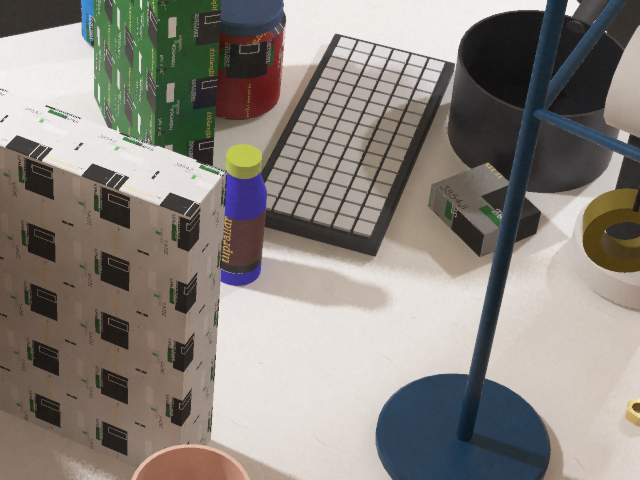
Operator: How far from the keyboard at pixel 353,143 is the jar at pixel 250,57, in cm? Roughly is fine. Spell it out.
Robot: thirteen centimetres
Operator: Which is further off, the pot at pixel 507,77 or the bottle at pixel 243,216?
Robot: the pot
Operator: Work out how far the pot at pixel 507,77 is from the bottle at pixel 243,216. Answer in cm. Roughly is fine. Spell it out.
Robot: forty-one centimetres
Operator: How far back is the keyboard at pixel 353,143 relative to the spot at pixel 437,388, as seen by the camera, in cm? Roughly is fine. Spell it out.
Robot: twenty-two centimetres
Operator: What is the depth value of the spot at pixel 470,330, in cm? Roughly is fine. Spell it out.
Robot: one hundred forty-eight centimetres
Operator: Under 100 centimetres from the camera, the jar at pixel 250,57? True or false?
Robot: false
Operator: Depth of the spot at pixel 290,189 from the viewer, in cm? Roughly is fine. Spell it out.
Robot: one hundred fifty-seven centimetres
